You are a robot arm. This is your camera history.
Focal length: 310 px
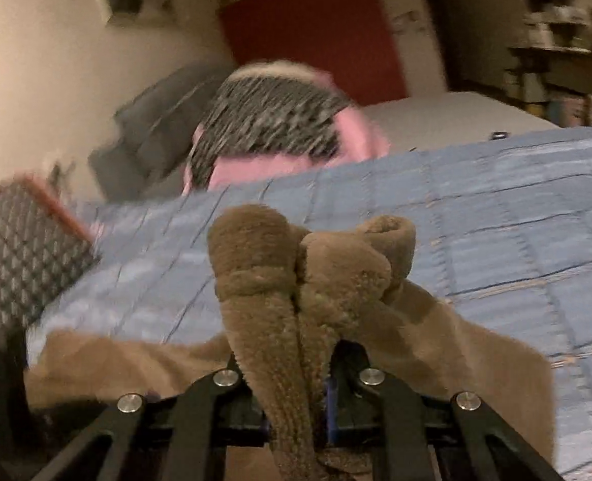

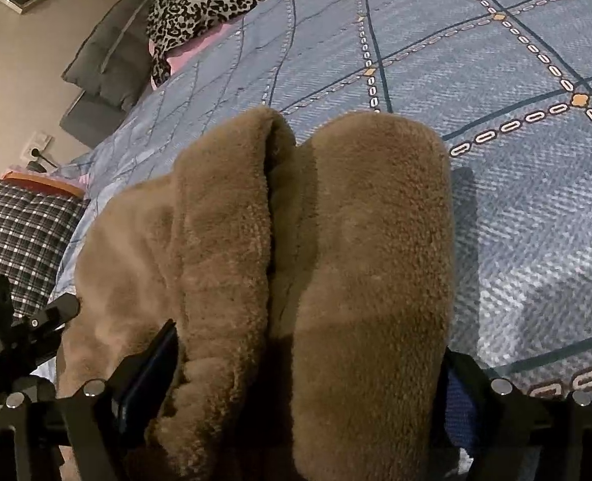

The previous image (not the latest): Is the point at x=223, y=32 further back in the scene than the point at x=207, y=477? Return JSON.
{"answer": true}
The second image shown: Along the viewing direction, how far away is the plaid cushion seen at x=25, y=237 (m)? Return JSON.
{"answer_m": 0.600}
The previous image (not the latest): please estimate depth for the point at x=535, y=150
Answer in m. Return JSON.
{"answer_m": 0.544}
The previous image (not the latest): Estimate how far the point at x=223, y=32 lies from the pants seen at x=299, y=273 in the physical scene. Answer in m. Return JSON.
{"answer_m": 3.988}
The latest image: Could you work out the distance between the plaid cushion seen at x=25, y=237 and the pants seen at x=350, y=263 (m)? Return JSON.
{"answer_m": 0.894}
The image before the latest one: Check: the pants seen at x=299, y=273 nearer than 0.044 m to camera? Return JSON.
{"answer": false}
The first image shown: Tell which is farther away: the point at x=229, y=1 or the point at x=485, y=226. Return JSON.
{"answer": "point at x=229, y=1"}
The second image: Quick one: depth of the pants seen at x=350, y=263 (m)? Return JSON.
{"answer_m": 0.091}
